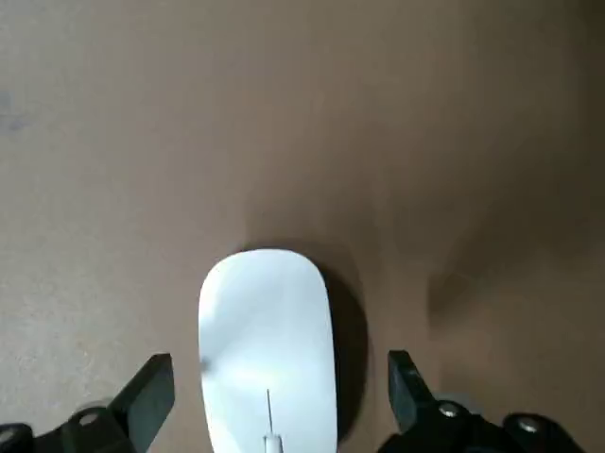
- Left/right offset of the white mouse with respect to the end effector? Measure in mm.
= left: 7
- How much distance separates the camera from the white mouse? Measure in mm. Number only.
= 152
